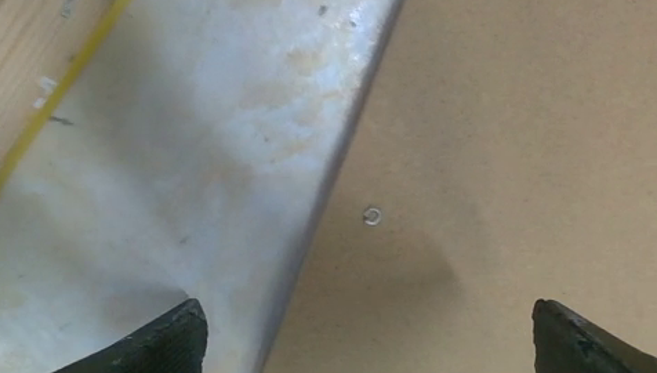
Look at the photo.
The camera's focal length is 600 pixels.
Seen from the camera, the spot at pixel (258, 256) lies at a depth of 15.6 cm.
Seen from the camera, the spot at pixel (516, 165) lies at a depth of 16.8 cm.
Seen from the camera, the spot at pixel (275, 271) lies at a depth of 15.7 cm.
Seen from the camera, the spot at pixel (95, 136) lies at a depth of 14.1 cm.
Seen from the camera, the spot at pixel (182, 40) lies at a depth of 14.2 cm.
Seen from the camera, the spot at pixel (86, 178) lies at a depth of 14.2 cm.
